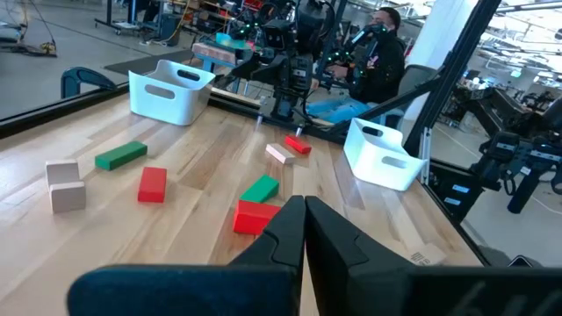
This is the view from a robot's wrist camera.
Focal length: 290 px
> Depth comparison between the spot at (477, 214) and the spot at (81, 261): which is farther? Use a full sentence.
Ranking the spot at (477, 214) and the spot at (81, 261) by depth, the farther comes out as the spot at (477, 214).
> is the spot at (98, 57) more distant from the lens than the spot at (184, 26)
no
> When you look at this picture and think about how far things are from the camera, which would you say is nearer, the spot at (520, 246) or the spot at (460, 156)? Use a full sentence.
Looking at the spot at (520, 246) and the spot at (460, 156), the camera sits closer to the spot at (520, 246).
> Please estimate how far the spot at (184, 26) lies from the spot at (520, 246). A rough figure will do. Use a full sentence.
Measured point to point, the spot at (184, 26) and the spot at (520, 246) are 5.3 meters apart.
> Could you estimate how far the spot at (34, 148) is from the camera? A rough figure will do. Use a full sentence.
The picture puts the spot at (34, 148) at a depth of 0.4 meters.
